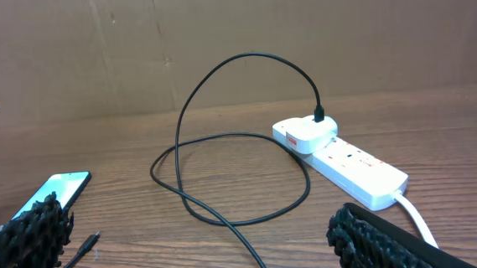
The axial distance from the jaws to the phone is 0.277 meters.
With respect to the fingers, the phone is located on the left.
